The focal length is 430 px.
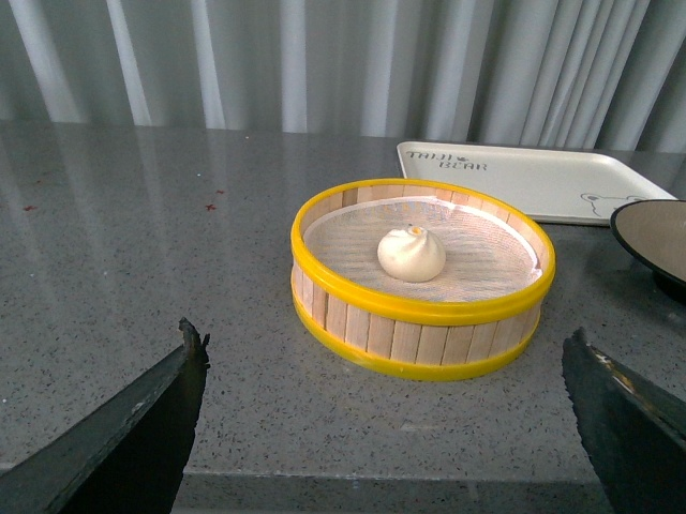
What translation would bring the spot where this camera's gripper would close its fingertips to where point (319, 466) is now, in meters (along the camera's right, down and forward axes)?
(-0.022, 0.096, 0.145)

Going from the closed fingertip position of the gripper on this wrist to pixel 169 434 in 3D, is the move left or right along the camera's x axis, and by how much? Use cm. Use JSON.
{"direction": "left", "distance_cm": 4.2}

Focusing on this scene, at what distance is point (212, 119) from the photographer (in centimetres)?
80.1

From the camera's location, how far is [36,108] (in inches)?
31.48

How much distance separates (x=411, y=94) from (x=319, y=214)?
46.9 centimetres

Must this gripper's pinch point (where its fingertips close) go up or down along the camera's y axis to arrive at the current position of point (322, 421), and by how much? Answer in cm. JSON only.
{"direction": "down", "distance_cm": 7.9}

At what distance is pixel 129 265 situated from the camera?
409 millimetres

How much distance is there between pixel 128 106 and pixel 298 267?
677 mm

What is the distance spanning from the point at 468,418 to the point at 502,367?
0.189 ft

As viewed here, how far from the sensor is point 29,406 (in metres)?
0.271

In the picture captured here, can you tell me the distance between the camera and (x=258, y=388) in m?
0.291

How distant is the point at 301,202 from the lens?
0.544 m

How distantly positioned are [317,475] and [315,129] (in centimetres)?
68.3

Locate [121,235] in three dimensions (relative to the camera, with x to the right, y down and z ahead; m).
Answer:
(-0.237, -0.031, 0.458)

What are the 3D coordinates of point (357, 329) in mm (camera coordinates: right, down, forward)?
(11, 46, 296)

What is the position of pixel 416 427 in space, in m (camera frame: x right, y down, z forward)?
(0.047, 0.105, 0.271)

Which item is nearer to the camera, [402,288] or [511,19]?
[402,288]

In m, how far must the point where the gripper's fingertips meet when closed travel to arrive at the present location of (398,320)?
0.180

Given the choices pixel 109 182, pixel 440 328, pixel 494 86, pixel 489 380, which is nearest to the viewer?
pixel 440 328

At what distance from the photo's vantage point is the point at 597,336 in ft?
1.170

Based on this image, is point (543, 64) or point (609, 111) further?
point (609, 111)

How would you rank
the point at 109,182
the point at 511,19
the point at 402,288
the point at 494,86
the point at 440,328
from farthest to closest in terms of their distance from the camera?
the point at 494,86 → the point at 511,19 → the point at 109,182 → the point at 402,288 → the point at 440,328

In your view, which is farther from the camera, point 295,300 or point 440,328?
point 295,300

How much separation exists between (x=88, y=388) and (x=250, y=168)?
1.399ft

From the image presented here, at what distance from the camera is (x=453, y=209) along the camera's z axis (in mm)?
448

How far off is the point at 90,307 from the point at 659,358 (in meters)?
0.465

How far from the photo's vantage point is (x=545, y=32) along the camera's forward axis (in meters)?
0.668
